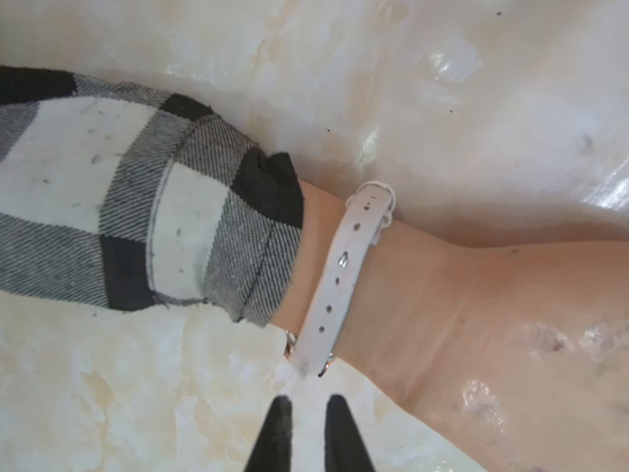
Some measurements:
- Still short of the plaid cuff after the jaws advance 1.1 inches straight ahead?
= yes
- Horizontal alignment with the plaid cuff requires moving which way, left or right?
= left
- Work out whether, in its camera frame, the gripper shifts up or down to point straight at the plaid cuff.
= up
